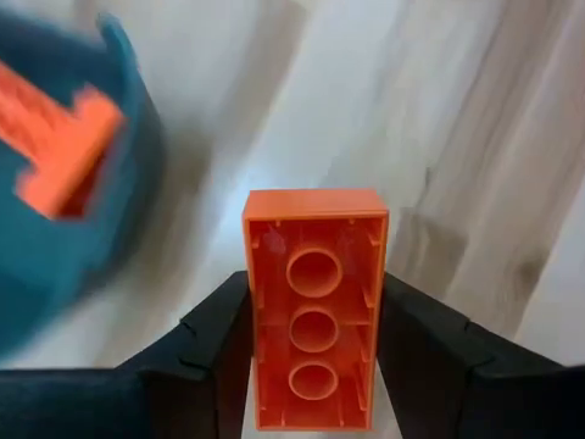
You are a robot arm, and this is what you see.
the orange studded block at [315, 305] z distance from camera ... 95 millimeters.
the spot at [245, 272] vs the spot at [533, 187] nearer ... The spot at [245, 272].
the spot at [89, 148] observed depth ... 187 millimeters.
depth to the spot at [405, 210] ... 222 millimeters.
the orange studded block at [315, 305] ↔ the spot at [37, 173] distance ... 164 millimeters.
